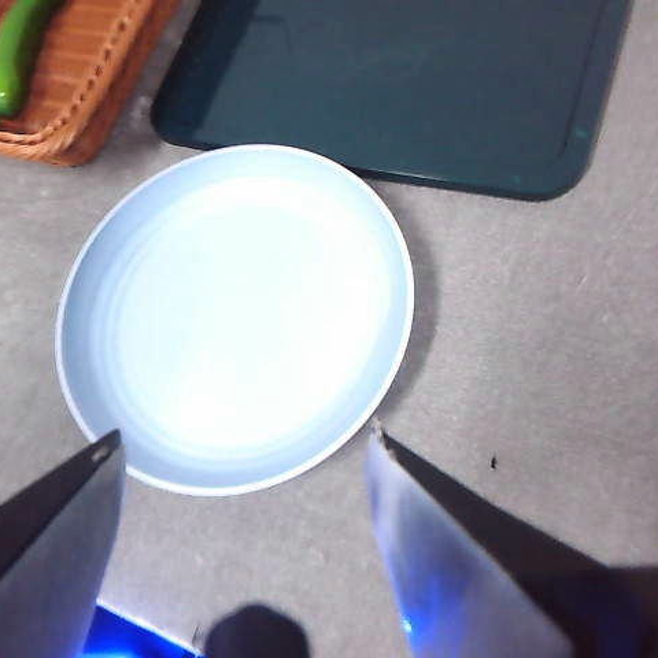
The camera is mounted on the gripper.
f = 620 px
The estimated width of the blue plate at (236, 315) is 19.8 centimeters.
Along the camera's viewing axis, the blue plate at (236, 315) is 35.1 centimeters out.
